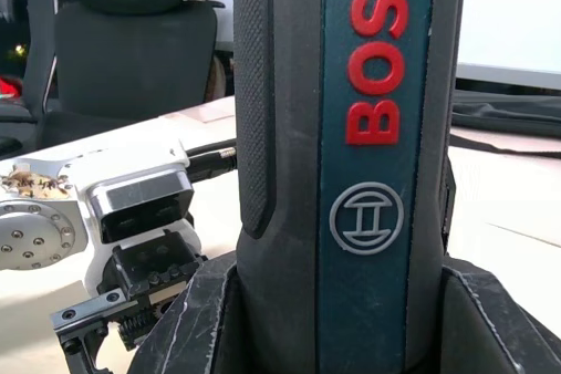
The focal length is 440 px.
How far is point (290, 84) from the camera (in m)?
0.06
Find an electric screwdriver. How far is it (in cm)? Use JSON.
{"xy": [345, 35], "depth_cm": 6.0}
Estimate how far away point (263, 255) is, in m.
0.07
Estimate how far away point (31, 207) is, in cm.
23.5
